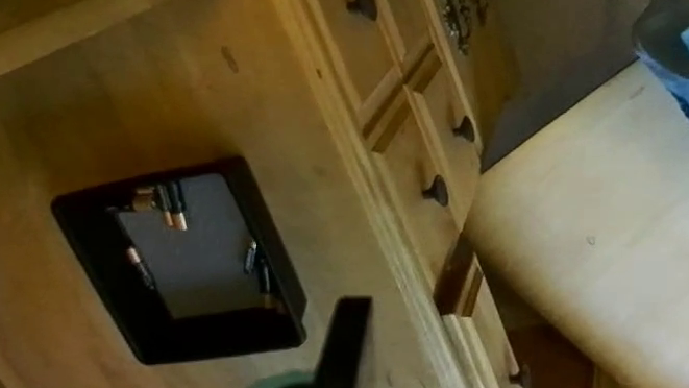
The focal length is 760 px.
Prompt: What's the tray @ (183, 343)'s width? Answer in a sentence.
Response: The breadth of the tray @ (183, 343) is about 17.4 centimetres.

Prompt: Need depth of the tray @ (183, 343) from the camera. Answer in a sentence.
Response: The distance from the camera to the tray @ (183, 343) is 69.4 centimetres.

